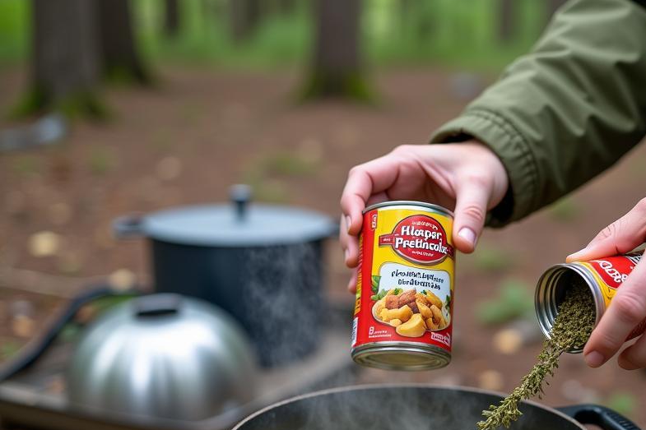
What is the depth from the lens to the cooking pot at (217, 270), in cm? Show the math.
Opposite edges: (116, 229), (337, 229)
Real size parallel to the image plane: about 27.8 cm
Size in pixels = 337 - 116 = 221 px
Focal length: about 1100 px
Distance = focal length * real size / size in pixels = 1100 * 27.8 / 221 = 138.4 cm
